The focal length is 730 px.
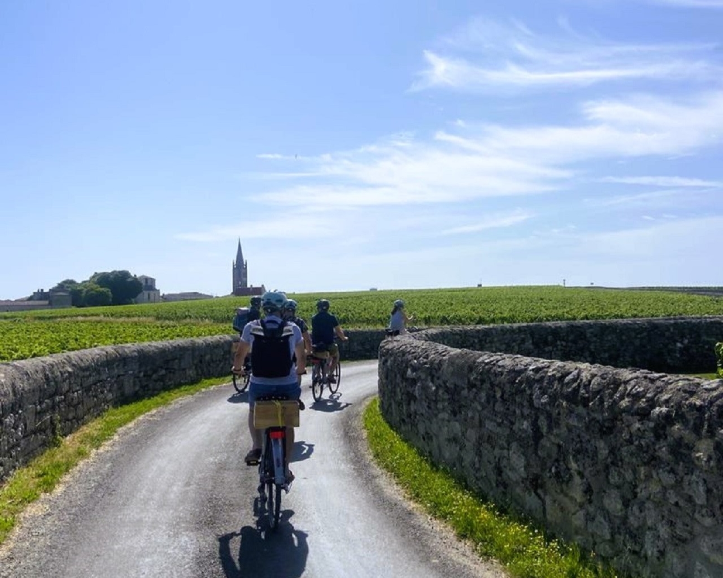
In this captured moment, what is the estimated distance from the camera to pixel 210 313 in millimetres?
56500

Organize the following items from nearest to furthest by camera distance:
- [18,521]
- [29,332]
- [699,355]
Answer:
[18,521] → [699,355] → [29,332]

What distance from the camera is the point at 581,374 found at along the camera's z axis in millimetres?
6367

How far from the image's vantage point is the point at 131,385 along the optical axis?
16.5 metres

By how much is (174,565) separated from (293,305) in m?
5.26

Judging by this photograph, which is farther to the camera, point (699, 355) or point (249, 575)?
point (699, 355)

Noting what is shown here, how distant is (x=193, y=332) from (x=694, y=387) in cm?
2558

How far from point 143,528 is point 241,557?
1425mm

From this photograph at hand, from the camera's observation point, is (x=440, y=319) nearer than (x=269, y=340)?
No

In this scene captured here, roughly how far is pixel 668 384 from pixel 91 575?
501 cm

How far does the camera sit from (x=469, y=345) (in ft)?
71.0

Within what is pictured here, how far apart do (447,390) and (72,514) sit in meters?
4.72

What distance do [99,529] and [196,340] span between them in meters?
13.8

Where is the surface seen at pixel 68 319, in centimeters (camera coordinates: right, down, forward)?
(-2522, 258, 6278)

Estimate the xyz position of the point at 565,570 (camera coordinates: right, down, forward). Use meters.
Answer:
(1.66, 2.30, 5.97)

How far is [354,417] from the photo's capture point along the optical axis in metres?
14.6

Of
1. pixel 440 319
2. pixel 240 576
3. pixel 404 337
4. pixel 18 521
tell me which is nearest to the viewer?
pixel 240 576

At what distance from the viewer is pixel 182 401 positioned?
55.6 ft

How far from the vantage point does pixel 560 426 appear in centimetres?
653

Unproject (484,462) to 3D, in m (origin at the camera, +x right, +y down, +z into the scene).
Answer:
(1.39, 1.96, 8.28)

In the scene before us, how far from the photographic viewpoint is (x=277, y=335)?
7.94 meters

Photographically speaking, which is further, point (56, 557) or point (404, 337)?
point (404, 337)

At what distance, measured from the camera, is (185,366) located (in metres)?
20.0
